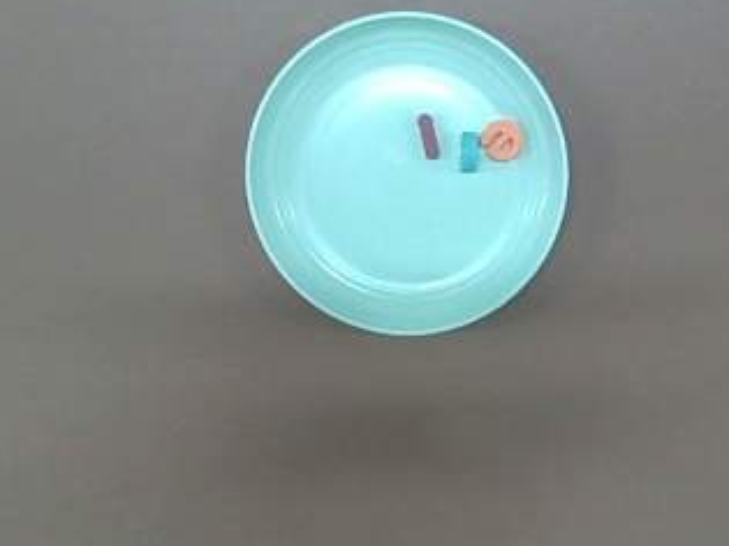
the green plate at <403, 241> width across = 19.7 cm
